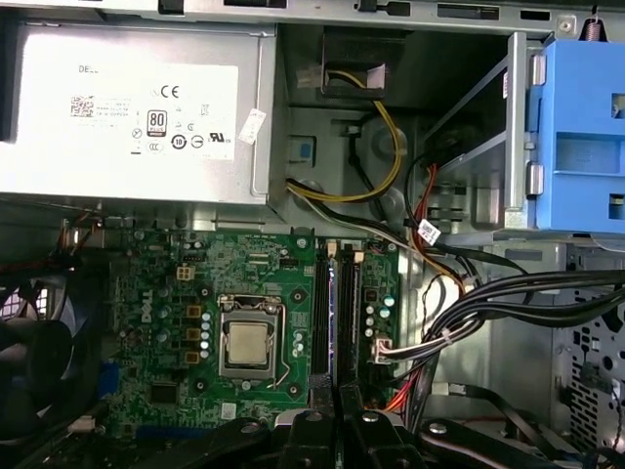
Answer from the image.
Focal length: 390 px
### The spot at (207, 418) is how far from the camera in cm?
30.9

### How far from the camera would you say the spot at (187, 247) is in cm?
31.2

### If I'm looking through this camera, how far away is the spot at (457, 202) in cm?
32.0

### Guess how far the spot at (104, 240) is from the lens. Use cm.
28.9

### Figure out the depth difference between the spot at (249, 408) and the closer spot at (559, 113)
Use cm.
14.6

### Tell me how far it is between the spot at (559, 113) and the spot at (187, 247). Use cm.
26.0

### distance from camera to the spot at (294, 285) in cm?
31.2

